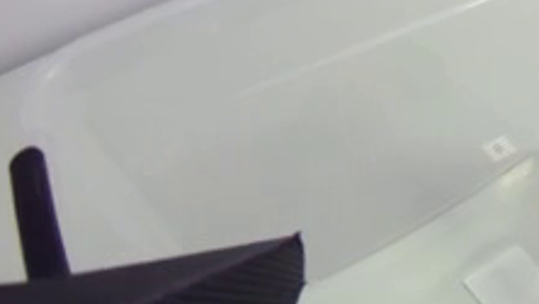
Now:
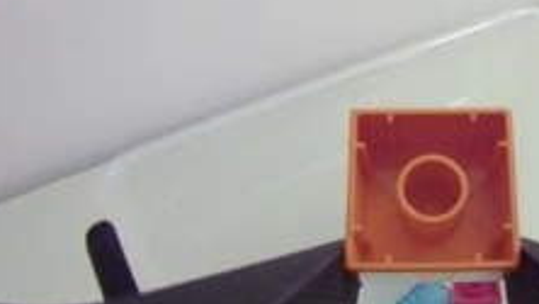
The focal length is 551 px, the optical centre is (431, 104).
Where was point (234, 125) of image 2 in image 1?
[218, 2]
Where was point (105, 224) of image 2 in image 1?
[34, 153]
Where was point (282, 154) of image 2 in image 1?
[284, 42]
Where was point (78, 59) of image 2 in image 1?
out of view
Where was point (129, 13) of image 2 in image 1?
out of view
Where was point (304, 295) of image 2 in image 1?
on the gripper
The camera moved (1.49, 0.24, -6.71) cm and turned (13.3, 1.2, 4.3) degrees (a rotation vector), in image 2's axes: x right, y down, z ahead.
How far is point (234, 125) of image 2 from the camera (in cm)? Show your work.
Same point in image 1: (218, 2)
Lens distortion: too large to triangulate
Depth ~ 23.6 cm
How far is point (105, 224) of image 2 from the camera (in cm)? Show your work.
Same point in image 1: (34, 153)
Lens distortion: too large to triangulate
Depth ~ 17.0 cm
